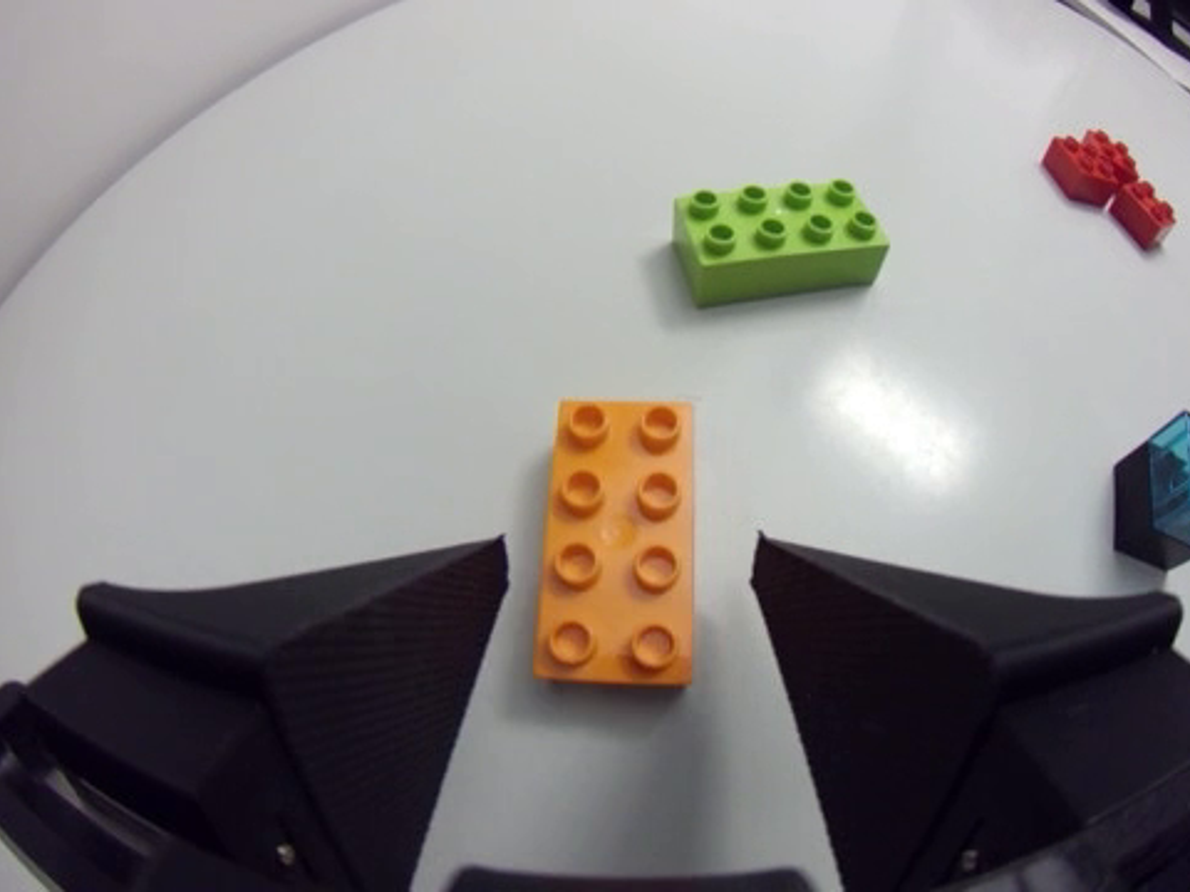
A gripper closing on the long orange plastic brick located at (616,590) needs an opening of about 0.031m.
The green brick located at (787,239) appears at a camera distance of 0.158m.
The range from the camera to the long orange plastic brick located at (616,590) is 0.108m.
